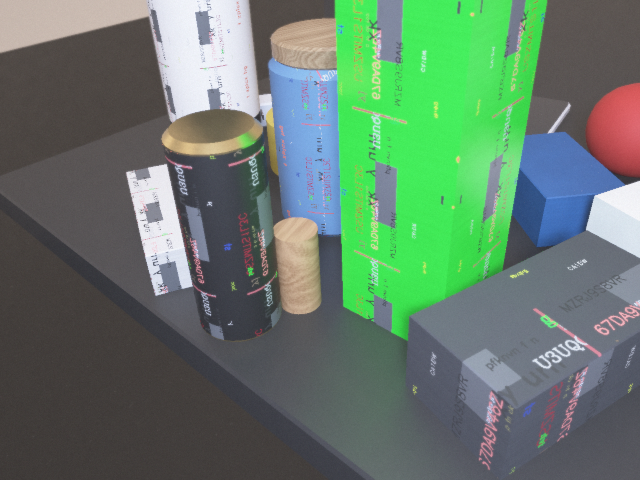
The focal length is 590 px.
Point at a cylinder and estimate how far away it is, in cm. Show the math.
Position in the image: (298, 264)
Edges: (295, 217), (301, 313)
Size in the image = √((301 - 295)² + (313 - 217)²) = 96 px
True size ≈ 6.3 cm
Distance = focal length × true size / size in the image = 590 × 6.3 / 96 = 38.7 cm
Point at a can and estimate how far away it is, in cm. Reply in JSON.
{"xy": [225, 220], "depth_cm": 30.8}
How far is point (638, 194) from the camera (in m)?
0.390
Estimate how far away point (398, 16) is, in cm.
25.8
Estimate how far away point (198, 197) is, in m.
0.301
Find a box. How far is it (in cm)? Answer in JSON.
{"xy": [557, 188], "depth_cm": 41.7}
